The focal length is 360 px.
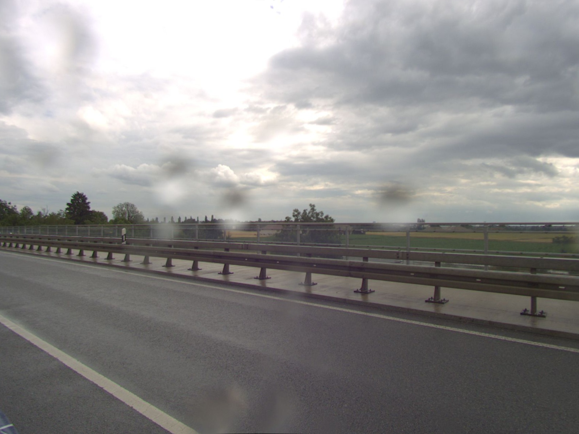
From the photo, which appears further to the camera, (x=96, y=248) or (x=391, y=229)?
(x=96, y=248)

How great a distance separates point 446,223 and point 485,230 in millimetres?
826

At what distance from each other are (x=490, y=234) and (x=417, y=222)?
5.42 feet

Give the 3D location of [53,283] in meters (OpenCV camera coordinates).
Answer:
(-5.90, 1.61, 8.63)

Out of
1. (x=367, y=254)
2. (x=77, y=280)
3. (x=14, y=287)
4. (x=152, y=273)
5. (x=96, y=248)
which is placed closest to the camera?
(x=367, y=254)

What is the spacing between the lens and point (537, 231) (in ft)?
27.1

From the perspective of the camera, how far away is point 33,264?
12847 millimetres

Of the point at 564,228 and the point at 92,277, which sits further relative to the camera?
the point at 92,277

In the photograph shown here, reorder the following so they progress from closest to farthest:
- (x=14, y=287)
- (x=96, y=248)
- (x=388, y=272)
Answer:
(x=388, y=272)
(x=14, y=287)
(x=96, y=248)

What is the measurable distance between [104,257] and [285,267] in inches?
404

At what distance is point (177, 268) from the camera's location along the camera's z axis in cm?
1069

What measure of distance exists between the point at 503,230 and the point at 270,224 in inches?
274

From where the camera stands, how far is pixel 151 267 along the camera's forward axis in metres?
11.1

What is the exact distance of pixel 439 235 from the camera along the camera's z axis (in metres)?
9.45

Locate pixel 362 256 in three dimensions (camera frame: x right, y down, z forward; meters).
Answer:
(1.40, 0.74, 7.08)

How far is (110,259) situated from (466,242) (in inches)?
476

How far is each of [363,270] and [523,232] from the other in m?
4.09

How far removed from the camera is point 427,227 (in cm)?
958

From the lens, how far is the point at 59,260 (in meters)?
14.4

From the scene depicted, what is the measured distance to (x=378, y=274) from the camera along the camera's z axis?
6629 mm

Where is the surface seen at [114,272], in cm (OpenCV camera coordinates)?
(-599, 184, 1197)

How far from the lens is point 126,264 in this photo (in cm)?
1208

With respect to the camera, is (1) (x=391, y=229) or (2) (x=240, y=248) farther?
(1) (x=391, y=229)
